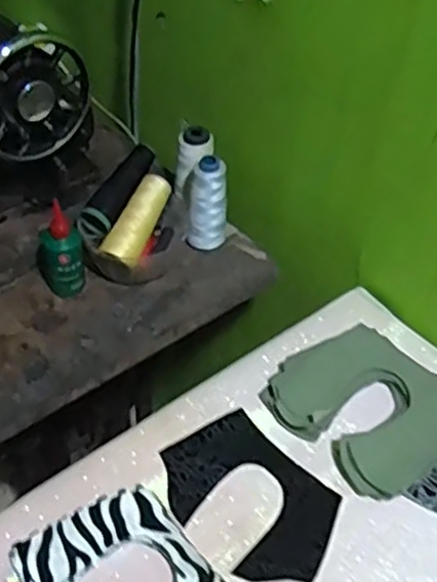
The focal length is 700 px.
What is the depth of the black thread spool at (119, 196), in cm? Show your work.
Endpoints: (145, 145), (83, 240)
Real span ≈ 12.8 cm
Span in pixels = √((145 - 83)² + (240 - 145)²) = 113 px
Depth = focal length × real span / span in pixels = 700 × 12.8 / 113 = 79.3 cm
